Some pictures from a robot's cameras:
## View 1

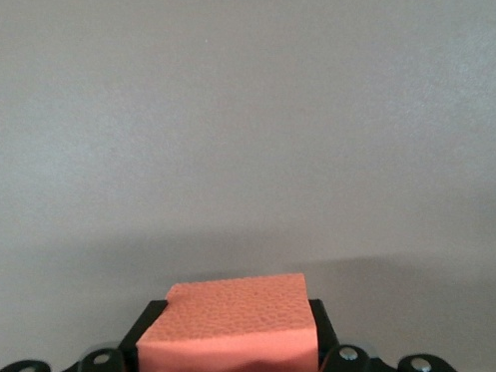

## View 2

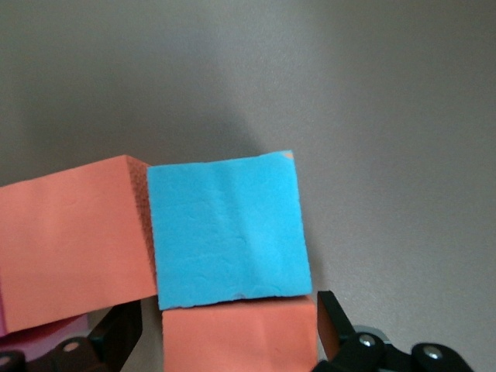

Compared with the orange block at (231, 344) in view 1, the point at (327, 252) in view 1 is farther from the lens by 12.7cm.
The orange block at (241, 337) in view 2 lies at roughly 11.8cm from the camera.
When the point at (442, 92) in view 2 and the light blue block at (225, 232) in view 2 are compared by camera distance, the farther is the point at (442, 92) in view 2.
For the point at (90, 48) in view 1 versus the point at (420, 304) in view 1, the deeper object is the point at (90, 48) in view 1.
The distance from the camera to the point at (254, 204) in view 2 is 12.2cm.
